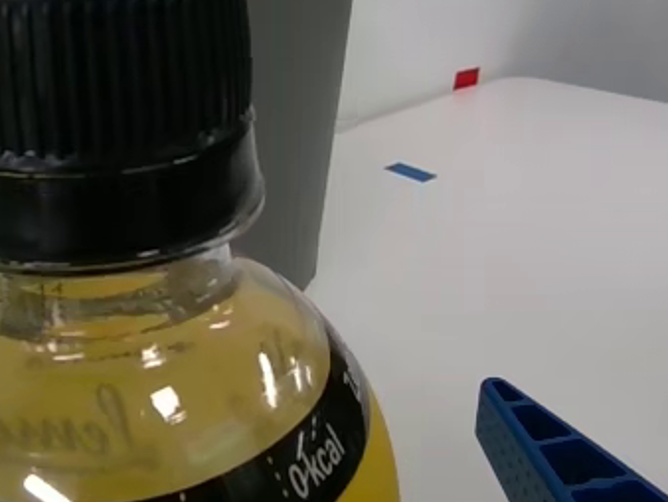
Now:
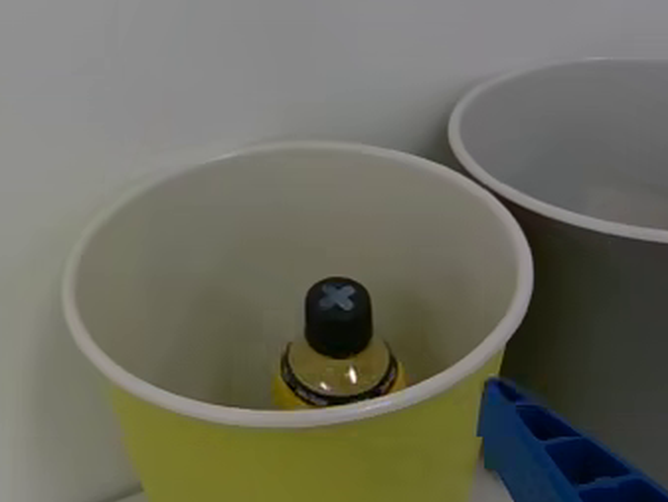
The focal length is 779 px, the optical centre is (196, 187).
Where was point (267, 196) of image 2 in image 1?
out of view
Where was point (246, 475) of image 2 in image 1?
out of view
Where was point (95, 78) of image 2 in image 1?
out of view
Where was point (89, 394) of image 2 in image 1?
out of view
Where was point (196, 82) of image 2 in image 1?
out of view
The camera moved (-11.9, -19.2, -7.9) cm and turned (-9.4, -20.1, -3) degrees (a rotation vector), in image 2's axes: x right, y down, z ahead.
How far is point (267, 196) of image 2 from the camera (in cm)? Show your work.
Same point in image 1: out of view, so can't triangulate
Depth by eye: about 44.8 cm
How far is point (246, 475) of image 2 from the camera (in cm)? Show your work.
Same point in image 1: out of view, so can't triangulate
Depth by eye: about 29.4 cm
